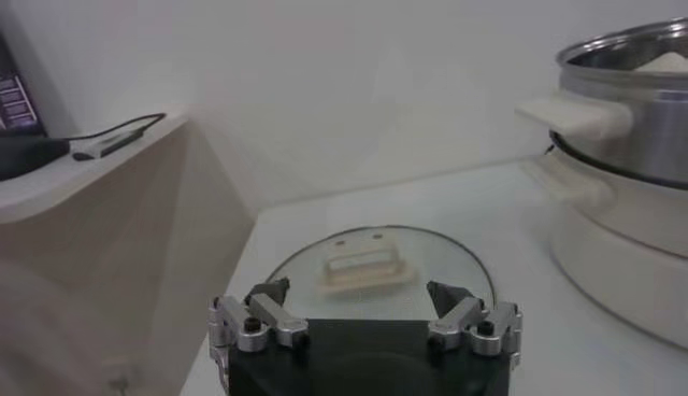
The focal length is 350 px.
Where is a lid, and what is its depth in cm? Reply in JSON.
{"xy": [359, 276], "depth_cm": 38.3}
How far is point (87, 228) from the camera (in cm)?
68.2
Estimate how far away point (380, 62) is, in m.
0.560
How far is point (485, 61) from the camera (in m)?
0.561
